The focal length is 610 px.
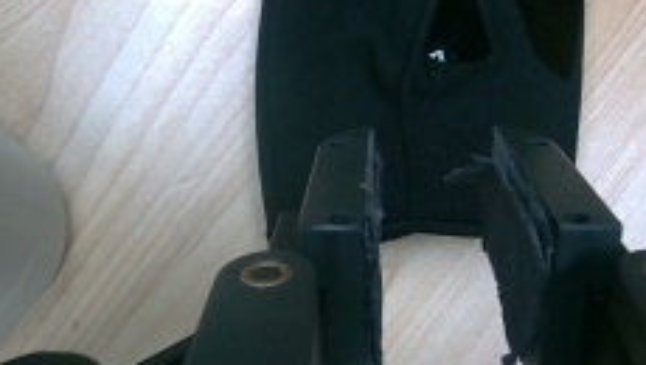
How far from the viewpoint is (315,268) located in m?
0.083

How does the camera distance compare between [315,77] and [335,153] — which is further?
[315,77]

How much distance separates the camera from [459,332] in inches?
7.01

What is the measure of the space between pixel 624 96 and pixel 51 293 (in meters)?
0.186

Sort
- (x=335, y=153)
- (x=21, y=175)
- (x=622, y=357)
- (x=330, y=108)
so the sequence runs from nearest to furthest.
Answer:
(x=622, y=357)
(x=335, y=153)
(x=21, y=175)
(x=330, y=108)

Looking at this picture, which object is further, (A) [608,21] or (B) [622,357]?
(A) [608,21]

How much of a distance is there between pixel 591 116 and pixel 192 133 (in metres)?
0.126

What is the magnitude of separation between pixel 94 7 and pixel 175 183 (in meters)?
0.062

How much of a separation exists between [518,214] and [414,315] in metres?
0.094

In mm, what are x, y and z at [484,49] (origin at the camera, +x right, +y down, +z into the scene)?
(48, -40, 177)

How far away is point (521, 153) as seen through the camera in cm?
10.1

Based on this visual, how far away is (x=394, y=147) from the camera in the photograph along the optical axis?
6.81 inches

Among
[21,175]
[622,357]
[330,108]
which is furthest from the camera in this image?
[330,108]

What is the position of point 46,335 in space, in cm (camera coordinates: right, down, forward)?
(-7.8, 4.4, 18.1)

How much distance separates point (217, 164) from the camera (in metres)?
0.189

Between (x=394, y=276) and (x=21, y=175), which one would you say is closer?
(x=21, y=175)

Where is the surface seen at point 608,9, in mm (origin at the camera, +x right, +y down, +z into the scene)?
(96, -58, 195)

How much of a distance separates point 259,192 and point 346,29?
0.055 meters

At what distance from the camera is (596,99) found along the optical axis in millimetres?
190

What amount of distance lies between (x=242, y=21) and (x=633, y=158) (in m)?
0.132

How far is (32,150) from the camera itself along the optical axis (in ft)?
0.622

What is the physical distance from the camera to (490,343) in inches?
6.98

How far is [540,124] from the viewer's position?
0.172 m
